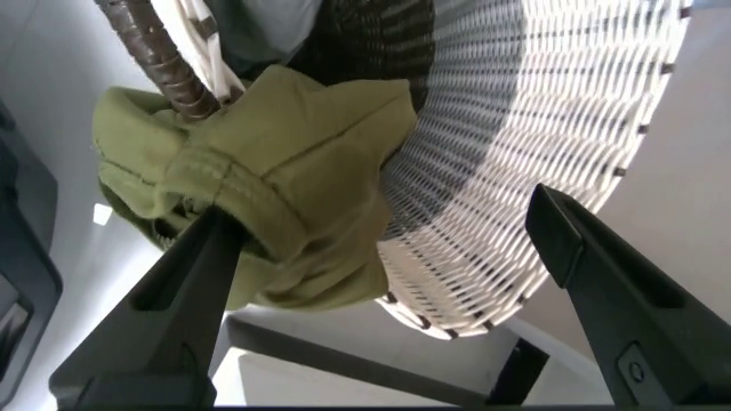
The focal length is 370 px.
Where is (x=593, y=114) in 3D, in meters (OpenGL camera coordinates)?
(0.198, 0.079, -0.312)

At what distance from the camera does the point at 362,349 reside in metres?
0.827

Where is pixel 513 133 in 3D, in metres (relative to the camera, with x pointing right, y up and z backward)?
(0.156, 0.076, -0.380)

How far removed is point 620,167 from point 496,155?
4.78 inches

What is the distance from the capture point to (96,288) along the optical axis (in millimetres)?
572

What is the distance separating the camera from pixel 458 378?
977 millimetres

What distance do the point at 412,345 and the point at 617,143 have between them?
71.6 centimetres

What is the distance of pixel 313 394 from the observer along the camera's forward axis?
25.64 inches

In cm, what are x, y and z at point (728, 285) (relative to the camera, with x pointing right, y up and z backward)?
(60.8, -13.1, -60.4)

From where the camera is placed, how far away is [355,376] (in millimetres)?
741

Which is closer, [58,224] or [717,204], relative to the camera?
[58,224]

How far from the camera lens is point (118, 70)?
51.2 centimetres

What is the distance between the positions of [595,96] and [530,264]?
155mm

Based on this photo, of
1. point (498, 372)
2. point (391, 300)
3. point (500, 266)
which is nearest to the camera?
point (391, 300)

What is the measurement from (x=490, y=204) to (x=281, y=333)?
1.731ft

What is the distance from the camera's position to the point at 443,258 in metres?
0.361

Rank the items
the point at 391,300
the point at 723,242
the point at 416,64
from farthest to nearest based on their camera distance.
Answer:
the point at 723,242, the point at 416,64, the point at 391,300

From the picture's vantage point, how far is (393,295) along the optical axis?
0.816 feet

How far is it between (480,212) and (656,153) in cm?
62.5

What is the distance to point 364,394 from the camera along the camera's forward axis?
0.714 metres

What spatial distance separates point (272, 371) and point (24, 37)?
588 mm

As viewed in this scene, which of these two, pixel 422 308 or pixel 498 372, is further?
pixel 498 372

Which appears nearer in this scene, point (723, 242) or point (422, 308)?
point (422, 308)
